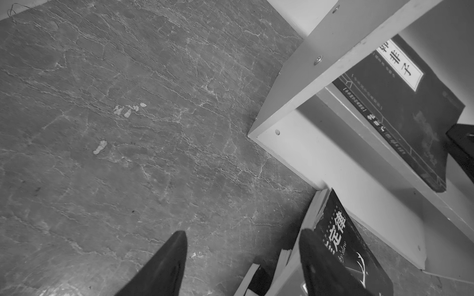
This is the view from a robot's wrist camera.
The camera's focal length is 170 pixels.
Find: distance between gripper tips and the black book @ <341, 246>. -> Around 25.2 cm
